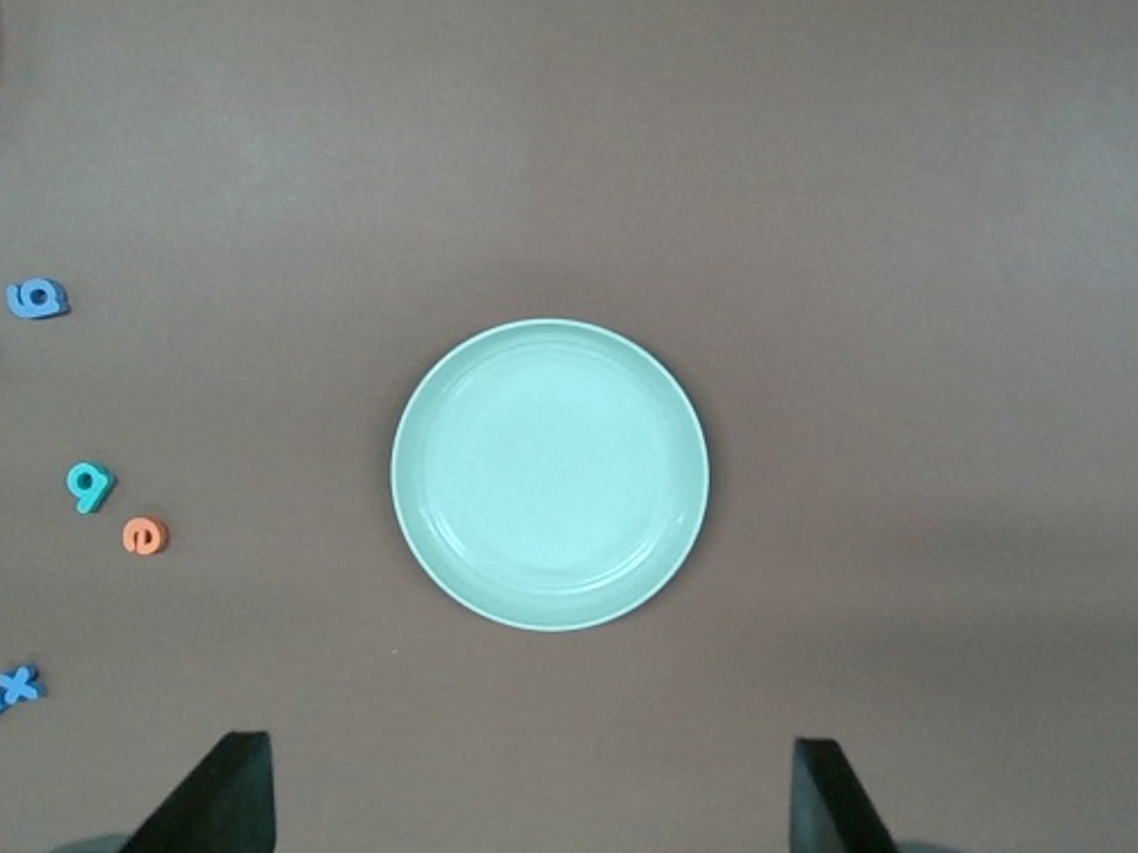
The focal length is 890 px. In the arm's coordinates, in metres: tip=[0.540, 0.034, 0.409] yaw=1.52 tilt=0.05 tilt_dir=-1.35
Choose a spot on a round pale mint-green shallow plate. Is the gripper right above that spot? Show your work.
Round pale mint-green shallow plate: pixel (550, 461)
Where the gripper would land: (605, 447)
Gap right in the picture: about -0.035 m
Gap up in the picture: about -0.009 m
Picture right, in the arm's axes = (cos(yaw), sin(yaw)) = (cos(1.52), sin(1.52)) = (0.051, 0.999)
Picture up, in the arm's axes = (-sin(yaw), cos(yaw)) = (-0.999, 0.051)
Move = gap right * picture right + gap up * picture up = -0.035 * (0.051, 0.999) + (-0.009) * (-0.999, 0.051) = (0.007, -0.035) m
Goal = tip + move = (0.540, 0.034) + (0.007, -0.035) = (0.547, -0.001) m
Distance to move = sqrt(0.007^2 + (-0.035)^2) = 0.036 m
Lined up (within 0.02 m)? 0.036 >= 0.02, so no
